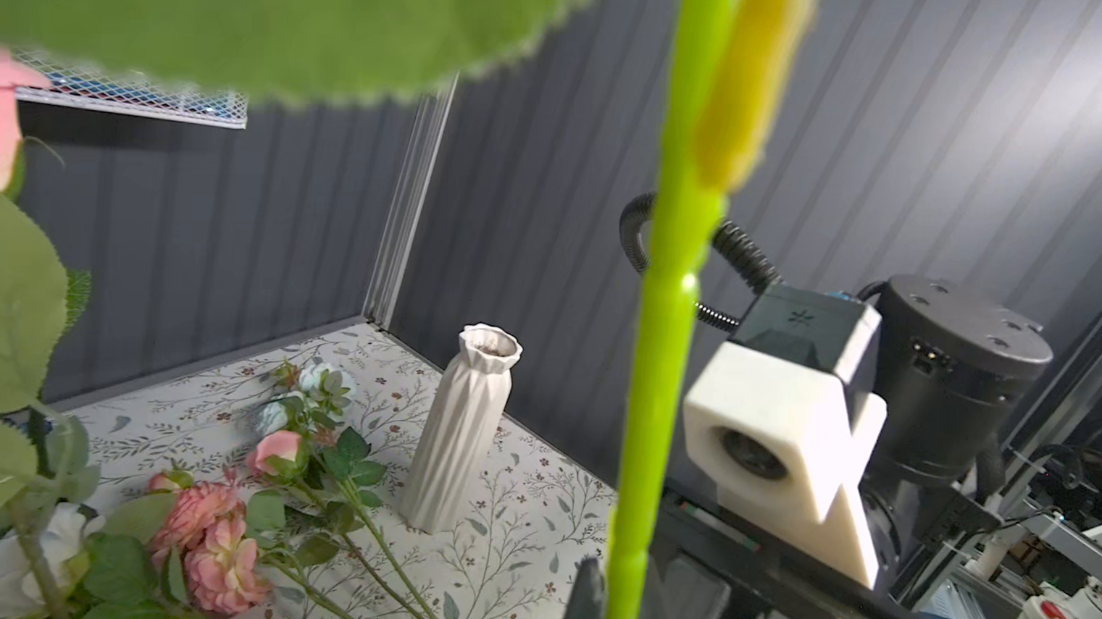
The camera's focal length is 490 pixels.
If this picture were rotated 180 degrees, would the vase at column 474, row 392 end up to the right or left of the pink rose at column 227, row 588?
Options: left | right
left
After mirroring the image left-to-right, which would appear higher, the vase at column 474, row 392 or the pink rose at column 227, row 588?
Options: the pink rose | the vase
the vase
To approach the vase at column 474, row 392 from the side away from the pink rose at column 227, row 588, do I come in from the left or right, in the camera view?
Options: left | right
right
